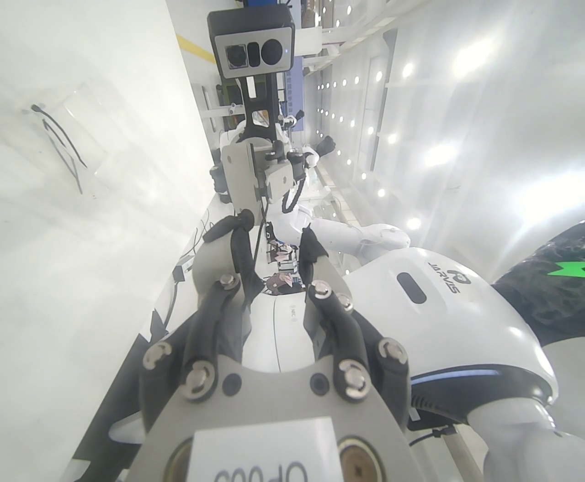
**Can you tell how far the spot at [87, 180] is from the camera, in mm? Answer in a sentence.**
That's 278 mm.

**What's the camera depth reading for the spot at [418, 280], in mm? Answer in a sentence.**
It's 369 mm away.

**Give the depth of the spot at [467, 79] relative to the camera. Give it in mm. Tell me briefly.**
Somewhere near 3105 mm.

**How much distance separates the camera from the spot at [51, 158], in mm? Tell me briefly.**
Somewhere near 237 mm.

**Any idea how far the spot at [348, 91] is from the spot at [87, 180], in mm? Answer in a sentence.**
It comes to 7427 mm.

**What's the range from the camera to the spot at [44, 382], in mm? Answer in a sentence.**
Its depth is about 211 mm.

